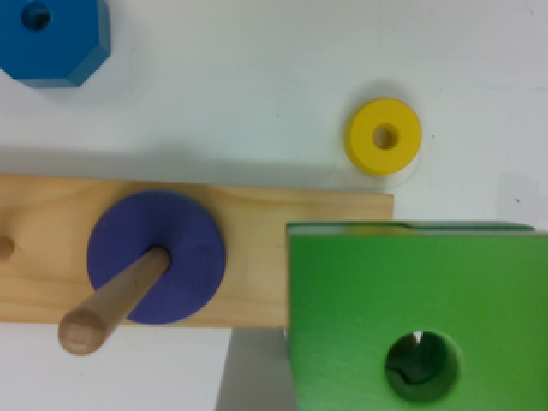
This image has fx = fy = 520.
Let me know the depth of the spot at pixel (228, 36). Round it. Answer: 13 in
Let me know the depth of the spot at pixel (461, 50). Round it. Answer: 13 in
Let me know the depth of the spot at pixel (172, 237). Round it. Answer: 12 in
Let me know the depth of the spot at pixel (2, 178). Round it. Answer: 12 in
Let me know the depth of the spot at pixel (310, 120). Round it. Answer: 13 in
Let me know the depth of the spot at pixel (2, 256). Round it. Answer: 12 in
